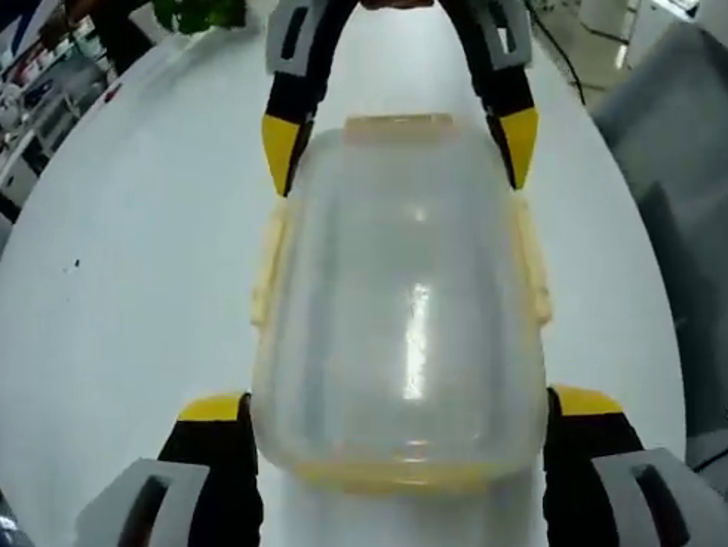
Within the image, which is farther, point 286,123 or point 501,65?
point 286,123

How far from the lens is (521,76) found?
0.112m

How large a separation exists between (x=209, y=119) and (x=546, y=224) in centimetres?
39.8

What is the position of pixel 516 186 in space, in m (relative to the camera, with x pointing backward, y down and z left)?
(-0.150, -0.046, -0.082)

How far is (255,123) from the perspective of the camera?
30.8 cm

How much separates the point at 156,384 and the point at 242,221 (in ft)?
0.492

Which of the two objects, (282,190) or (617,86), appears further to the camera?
(617,86)

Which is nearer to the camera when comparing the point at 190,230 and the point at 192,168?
the point at 190,230

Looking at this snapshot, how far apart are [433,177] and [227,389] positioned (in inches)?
6.96

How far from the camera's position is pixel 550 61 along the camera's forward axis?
1.006ft

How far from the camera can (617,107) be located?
0.219 m

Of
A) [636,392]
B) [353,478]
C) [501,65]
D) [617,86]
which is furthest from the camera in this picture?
[617,86]

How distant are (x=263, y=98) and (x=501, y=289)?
0.367m

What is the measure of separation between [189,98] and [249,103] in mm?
162

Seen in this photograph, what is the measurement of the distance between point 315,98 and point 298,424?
0.455 feet

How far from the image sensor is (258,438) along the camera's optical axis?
0.309 feet

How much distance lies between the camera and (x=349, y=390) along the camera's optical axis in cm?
9.3

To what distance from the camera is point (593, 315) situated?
165mm

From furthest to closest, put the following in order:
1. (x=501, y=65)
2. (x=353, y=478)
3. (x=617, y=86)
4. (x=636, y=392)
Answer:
1. (x=617, y=86)
2. (x=636, y=392)
3. (x=501, y=65)
4. (x=353, y=478)

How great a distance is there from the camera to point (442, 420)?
0.086 metres

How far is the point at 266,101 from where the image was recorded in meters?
0.329

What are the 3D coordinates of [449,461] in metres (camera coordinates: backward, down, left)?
(-0.081, 0.058, -0.024)

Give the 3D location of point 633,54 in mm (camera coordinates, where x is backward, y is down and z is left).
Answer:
(-1459, -1928, -2356)
